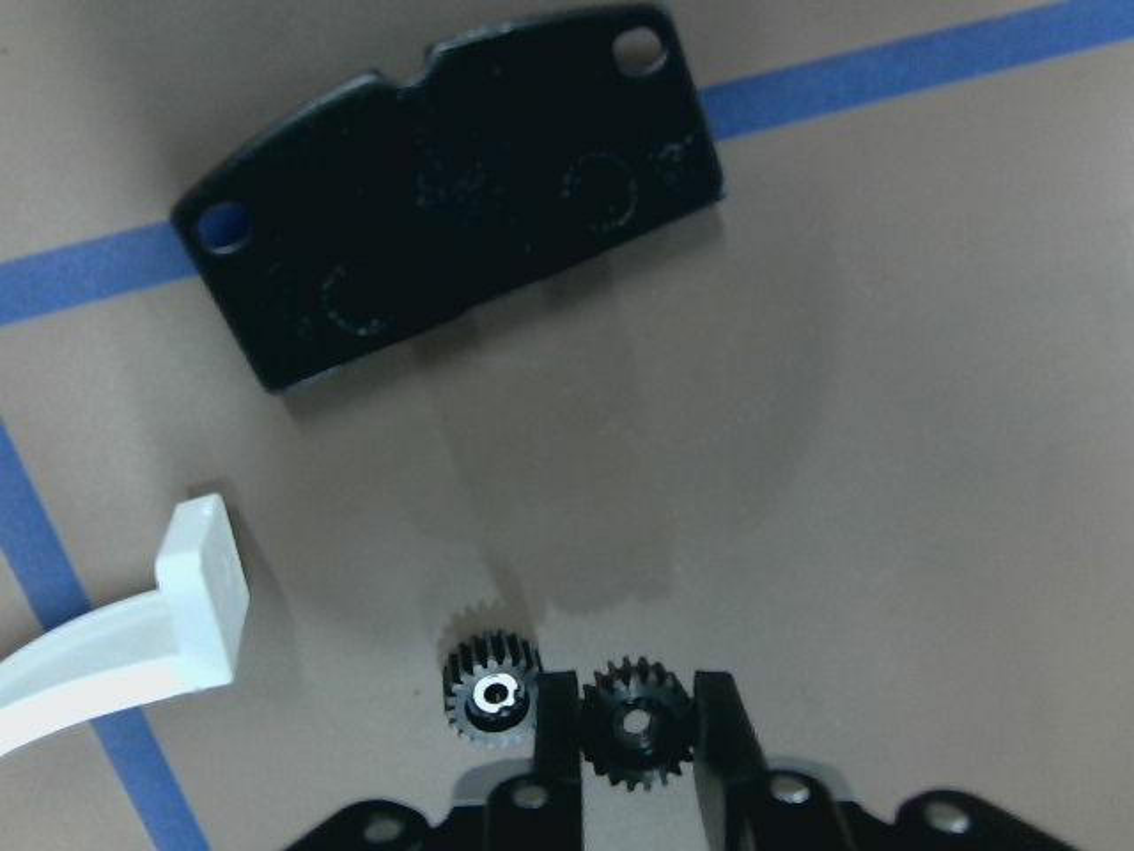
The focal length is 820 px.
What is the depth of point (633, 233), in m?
0.147
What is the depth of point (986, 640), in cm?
19.9
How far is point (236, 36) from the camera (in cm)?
13.5
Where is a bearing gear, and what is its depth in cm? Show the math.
Pixel: (640, 727)
Endpoints: (637, 660), (637, 784)
Span in the image = 784 − 660 = 124 px
True span ≈ 2.1 cm
Distance from the camera = focal length × true span ÷ span in the image = 820 × 2.1 ÷ 124 = 13.9 cm
